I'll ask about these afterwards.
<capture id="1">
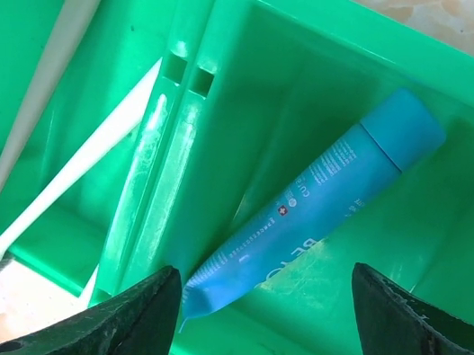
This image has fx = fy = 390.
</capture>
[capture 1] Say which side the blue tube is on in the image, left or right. right
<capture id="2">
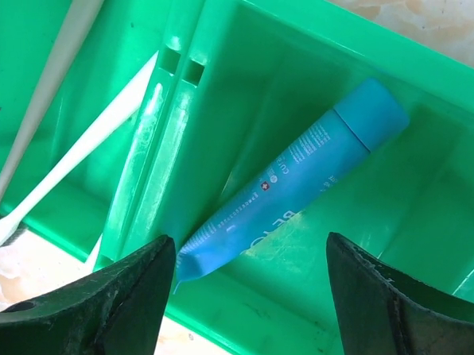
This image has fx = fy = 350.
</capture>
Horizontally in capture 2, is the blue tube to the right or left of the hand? right
